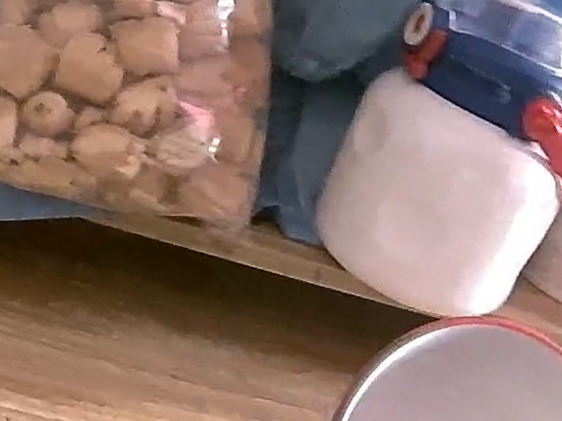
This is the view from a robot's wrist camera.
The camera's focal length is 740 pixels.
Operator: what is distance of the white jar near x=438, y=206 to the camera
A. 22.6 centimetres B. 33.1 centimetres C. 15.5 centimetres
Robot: B.
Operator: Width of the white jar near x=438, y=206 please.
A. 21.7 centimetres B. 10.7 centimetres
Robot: B.
